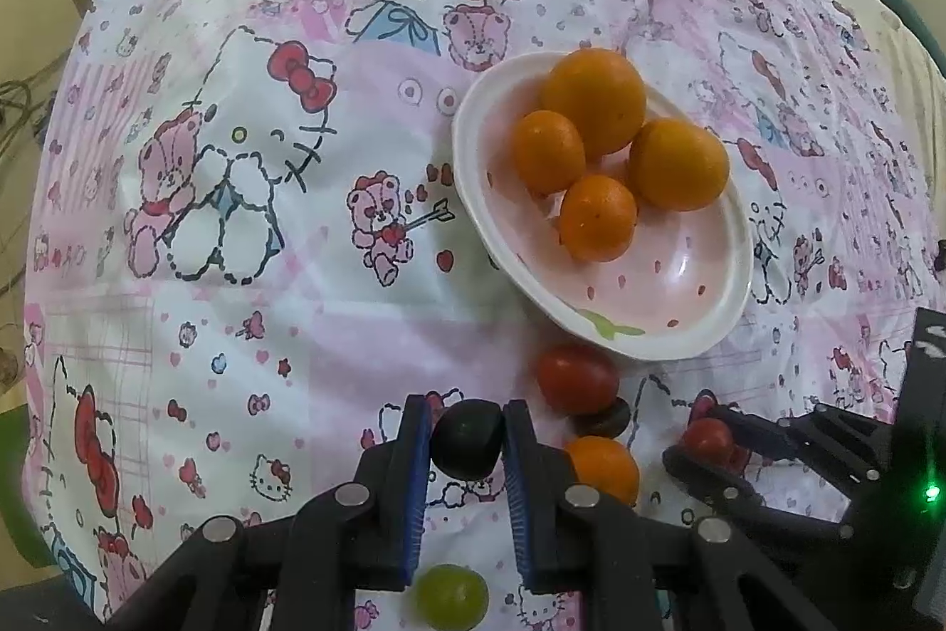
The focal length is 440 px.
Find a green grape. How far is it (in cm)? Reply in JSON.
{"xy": [451, 597], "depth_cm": 14.5}
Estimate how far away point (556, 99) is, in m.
0.22
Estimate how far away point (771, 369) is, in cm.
22.9
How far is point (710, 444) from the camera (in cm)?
19.7
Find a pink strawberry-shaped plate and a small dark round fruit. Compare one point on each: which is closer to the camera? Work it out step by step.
Pink strawberry-shaped plate: pixel (676, 292), depth: about 23.6 cm
Small dark round fruit: pixel (467, 436), depth: about 10.5 cm
Depths: 10.5 < 23.6
Closer: small dark round fruit
